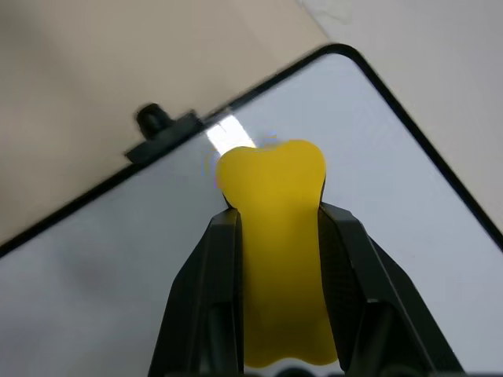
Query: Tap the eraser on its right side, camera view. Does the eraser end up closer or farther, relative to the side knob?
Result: closer
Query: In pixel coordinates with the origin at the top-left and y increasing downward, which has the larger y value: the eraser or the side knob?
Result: the eraser
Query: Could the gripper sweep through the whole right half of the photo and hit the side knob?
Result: no
